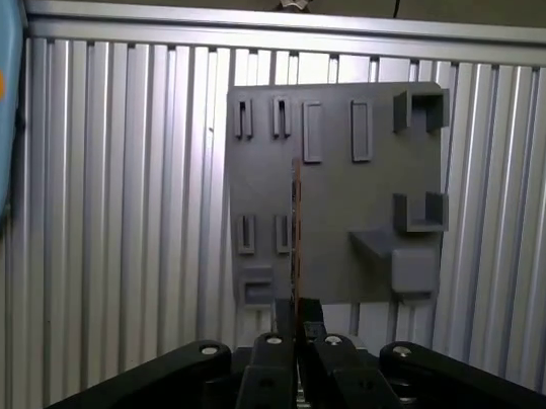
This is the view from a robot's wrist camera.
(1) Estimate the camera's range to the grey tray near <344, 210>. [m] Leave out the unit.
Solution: 0.393
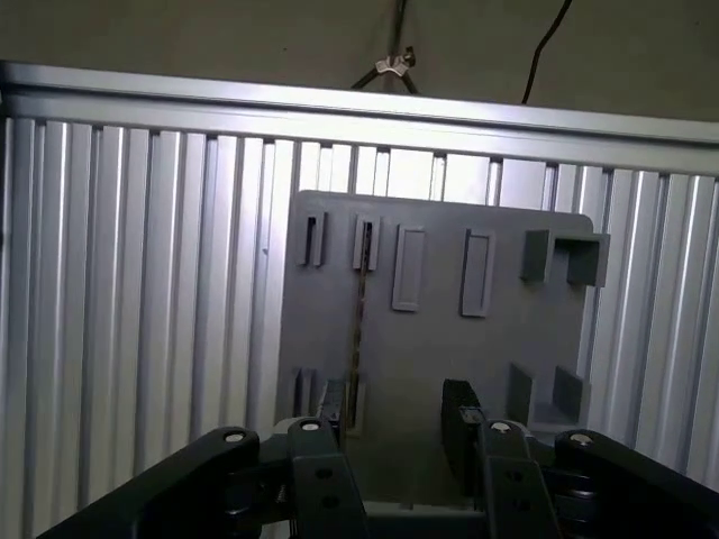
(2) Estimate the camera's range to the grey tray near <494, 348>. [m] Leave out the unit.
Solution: 0.308
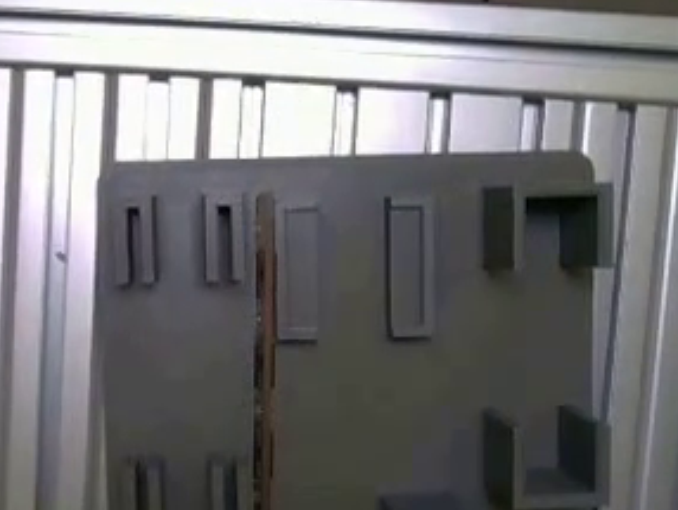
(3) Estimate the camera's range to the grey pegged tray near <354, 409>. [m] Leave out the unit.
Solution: 0.399
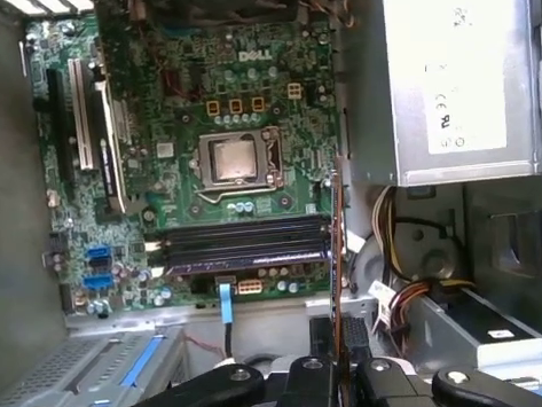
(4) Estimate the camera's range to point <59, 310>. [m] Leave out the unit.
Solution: 0.384
